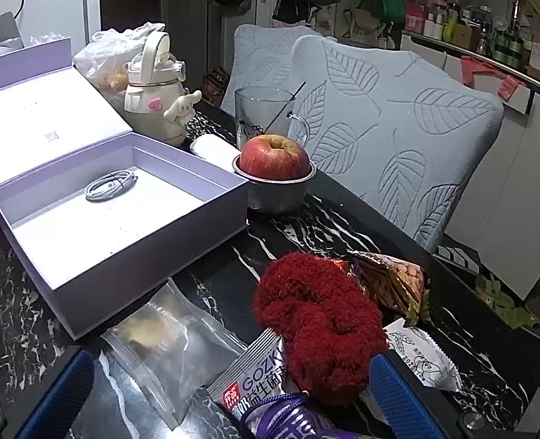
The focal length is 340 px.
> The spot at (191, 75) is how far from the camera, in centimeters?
327.9
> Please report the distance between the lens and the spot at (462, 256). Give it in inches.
55.0
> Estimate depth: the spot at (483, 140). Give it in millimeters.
417
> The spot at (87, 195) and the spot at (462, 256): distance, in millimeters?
1549
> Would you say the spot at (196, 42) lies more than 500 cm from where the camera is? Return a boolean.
False
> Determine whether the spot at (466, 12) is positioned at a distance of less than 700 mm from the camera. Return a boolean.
False
